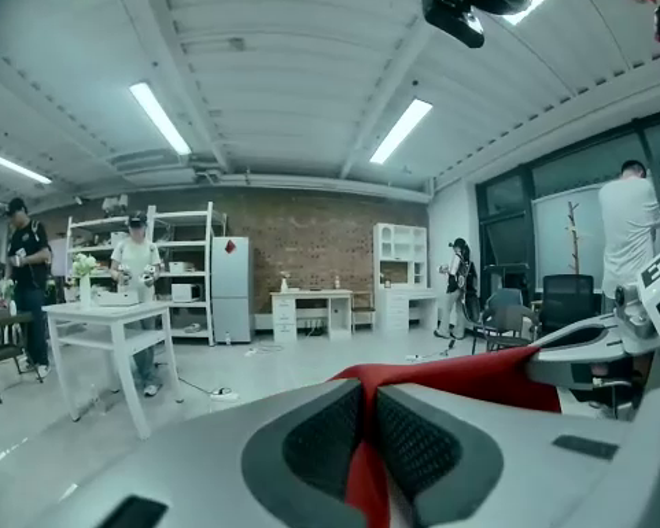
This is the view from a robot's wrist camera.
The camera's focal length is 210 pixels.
Is pixel (238, 136) more than 190 centimetres from where the picture was taken?
Answer: Yes
Point to a fridge.
Answer: (231, 285)
How far is pixel (270, 178) from where the picture was taken? (in cm) A rough figure will do. Spell it out.
Answer: Three hundred thirty-five centimetres
Measure how far the bare brick wall near (299, 222) and pixel (173, 290) are from each other. (in cm) A rough figure will do. Spell it out.
Answer: Two hundred thirty-one centimetres
